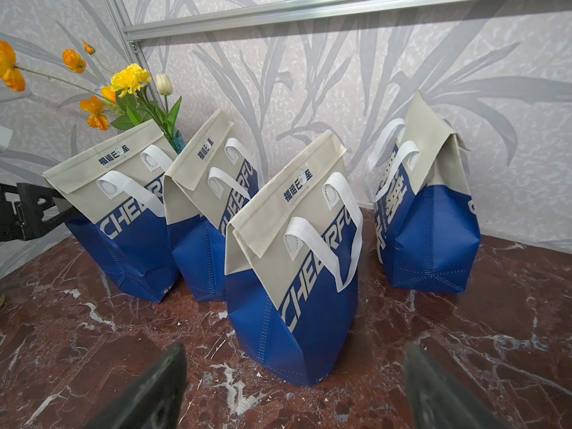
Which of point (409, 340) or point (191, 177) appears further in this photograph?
point (409, 340)

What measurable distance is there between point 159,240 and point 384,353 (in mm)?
410

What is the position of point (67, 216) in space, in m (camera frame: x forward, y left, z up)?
(0.354, 0.312, -0.003)

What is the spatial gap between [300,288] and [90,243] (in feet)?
1.17

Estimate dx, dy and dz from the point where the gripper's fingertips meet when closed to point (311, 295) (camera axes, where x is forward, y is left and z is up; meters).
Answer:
(0.168, -0.025, -0.032)

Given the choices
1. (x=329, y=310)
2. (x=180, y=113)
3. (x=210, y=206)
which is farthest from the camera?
(x=180, y=113)

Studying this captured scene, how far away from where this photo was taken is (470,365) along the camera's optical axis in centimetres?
32.4

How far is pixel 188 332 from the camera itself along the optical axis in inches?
16.37

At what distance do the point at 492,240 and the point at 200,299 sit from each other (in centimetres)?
58.5

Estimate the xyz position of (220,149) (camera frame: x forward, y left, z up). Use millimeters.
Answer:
(388, 103, 96)

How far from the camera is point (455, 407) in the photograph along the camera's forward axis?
63 millimetres

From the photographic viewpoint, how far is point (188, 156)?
320 mm

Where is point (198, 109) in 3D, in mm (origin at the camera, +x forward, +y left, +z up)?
(765, 272, 306)

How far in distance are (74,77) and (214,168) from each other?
61.4 centimetres

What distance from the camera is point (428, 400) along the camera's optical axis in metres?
0.07

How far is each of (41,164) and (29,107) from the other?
129 mm

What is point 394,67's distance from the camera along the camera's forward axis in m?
0.46

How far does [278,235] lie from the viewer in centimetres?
22.6

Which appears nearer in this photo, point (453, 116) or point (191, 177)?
point (191, 177)

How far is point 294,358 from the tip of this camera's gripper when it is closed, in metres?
0.19

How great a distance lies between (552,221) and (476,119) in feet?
0.80

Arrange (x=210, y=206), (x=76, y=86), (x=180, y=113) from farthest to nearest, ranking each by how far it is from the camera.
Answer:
(x=180, y=113)
(x=76, y=86)
(x=210, y=206)

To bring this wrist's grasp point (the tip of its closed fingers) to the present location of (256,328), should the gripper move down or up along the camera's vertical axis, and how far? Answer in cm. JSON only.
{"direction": "down", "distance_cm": 7.9}

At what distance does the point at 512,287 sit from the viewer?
1.302ft

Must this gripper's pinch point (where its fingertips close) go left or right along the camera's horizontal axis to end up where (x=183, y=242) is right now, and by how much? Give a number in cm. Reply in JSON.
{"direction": "left", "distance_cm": 15.6}

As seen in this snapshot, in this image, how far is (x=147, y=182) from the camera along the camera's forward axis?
416 millimetres

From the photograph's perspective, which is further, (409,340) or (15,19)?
(15,19)
